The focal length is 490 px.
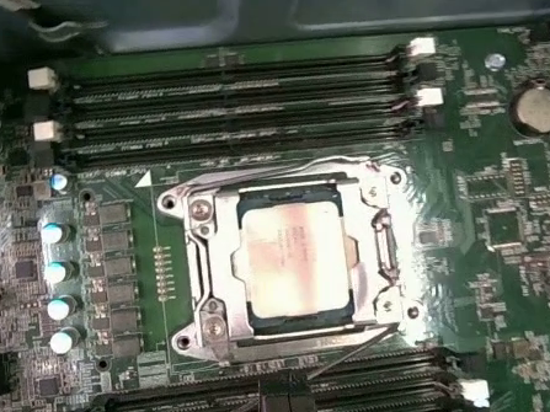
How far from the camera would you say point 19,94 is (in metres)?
0.192

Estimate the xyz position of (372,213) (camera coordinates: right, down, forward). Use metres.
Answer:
(0.039, 0.003, 0.200)

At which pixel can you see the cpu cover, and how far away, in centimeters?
(203, 246), 19.1 centimeters

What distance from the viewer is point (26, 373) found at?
0.184 m

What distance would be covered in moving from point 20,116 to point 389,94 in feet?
0.497

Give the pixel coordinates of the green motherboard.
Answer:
(505, 315)

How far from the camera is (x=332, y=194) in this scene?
19.9cm

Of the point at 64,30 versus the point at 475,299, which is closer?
the point at 64,30

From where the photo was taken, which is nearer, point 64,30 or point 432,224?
point 64,30

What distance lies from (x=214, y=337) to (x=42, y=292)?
0.229 feet

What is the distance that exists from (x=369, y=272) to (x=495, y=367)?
69 millimetres

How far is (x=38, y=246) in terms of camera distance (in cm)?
18.8

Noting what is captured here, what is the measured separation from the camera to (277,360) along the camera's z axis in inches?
7.67

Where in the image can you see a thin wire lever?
[357, 349]

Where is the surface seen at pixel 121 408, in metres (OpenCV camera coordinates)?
(-0.059, 0.078, 0.184)

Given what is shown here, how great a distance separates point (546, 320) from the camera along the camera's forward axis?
0.211 meters

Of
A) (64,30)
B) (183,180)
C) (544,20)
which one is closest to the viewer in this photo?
(64,30)

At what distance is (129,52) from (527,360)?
8.30 inches

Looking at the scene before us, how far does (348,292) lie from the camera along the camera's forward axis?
194 mm

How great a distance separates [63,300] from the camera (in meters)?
0.180
